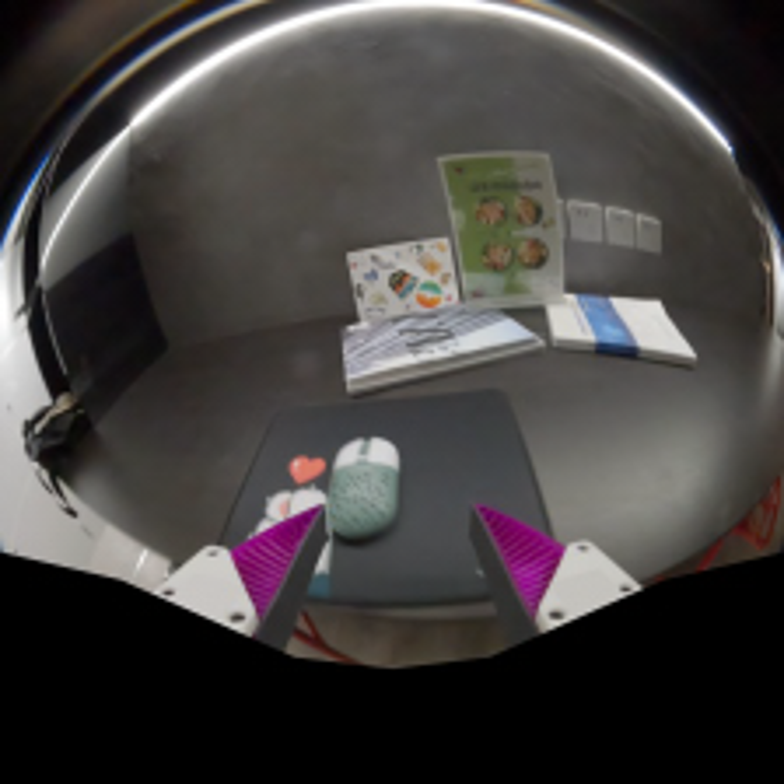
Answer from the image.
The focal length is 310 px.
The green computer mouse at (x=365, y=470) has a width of 2 inches.
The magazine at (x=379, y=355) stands 1 inch high.
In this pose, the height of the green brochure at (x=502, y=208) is 12 inches.
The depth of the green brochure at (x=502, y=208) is 18 inches.
